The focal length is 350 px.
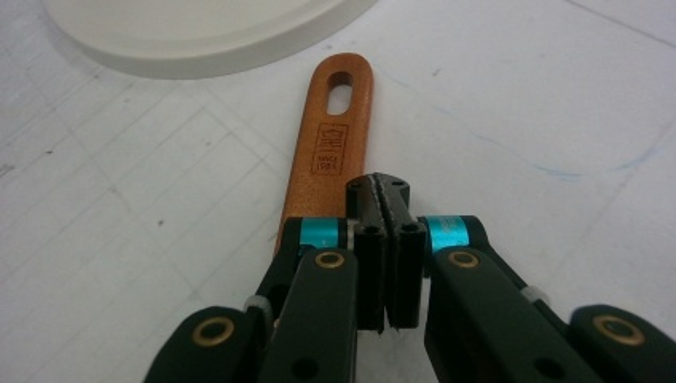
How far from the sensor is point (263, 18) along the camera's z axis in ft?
0.477

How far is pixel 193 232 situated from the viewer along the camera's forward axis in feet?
0.407

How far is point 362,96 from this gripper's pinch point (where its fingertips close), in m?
0.044

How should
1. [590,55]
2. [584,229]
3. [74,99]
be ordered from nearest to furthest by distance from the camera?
[584,229]
[590,55]
[74,99]

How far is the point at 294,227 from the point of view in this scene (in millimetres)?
79

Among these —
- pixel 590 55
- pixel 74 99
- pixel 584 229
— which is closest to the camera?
pixel 584 229

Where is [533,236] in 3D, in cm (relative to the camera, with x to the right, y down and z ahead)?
(6.0, 1.4, 10.6)

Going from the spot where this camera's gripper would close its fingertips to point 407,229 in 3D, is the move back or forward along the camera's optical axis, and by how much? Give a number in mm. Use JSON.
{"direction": "back", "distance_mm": 39}

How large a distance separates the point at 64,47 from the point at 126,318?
146 mm

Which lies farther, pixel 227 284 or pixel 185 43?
pixel 185 43

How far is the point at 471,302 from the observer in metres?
0.057

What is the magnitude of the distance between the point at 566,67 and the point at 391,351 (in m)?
0.117

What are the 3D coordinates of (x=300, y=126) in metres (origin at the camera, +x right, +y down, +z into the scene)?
(-0.014, -0.024, 0.131)

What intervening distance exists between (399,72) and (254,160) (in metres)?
0.066

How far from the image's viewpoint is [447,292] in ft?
0.204

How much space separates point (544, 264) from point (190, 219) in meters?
0.118

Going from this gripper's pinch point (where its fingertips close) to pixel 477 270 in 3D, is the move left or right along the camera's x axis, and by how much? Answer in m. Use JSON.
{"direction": "right", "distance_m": 0.017}

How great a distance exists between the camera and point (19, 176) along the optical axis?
14.6 centimetres

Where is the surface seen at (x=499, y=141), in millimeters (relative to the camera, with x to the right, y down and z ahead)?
(56, -17, 119)

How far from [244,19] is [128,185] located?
0.084m

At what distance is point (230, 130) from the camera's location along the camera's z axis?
5.46 inches

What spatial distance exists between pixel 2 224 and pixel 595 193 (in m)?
0.217

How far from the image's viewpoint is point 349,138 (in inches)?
4.81

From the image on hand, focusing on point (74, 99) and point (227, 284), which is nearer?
point (227, 284)

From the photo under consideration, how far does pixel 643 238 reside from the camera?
0.101 metres

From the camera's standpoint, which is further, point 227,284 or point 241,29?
point 241,29

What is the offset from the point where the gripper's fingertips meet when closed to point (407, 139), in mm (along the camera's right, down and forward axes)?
(16, -25, 13)
